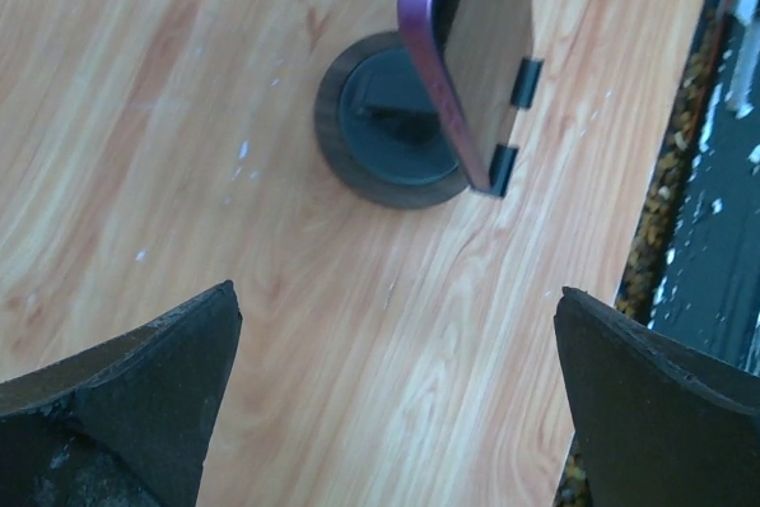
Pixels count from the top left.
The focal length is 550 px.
Operator: Is the phone stand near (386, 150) positioned less than 6 cm from the arm's fingertips? Answer yes or no.
Robot: no
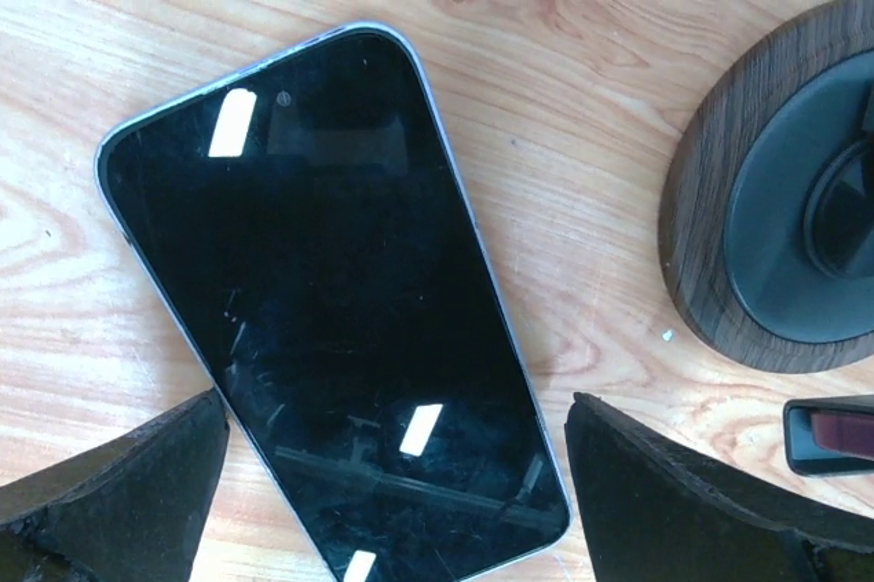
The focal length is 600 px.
Operator: Is the phone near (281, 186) positioned less than 7.8 cm from the arm's fingertips? Answer yes or no.
Robot: yes
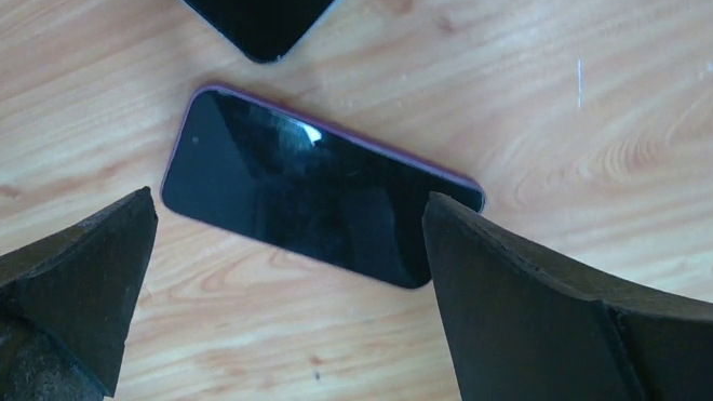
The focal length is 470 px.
Operator: Is the dark phone near (273, 176) positioned less than 20 cm from the arm's fingertips? Answer yes or no.
Robot: yes
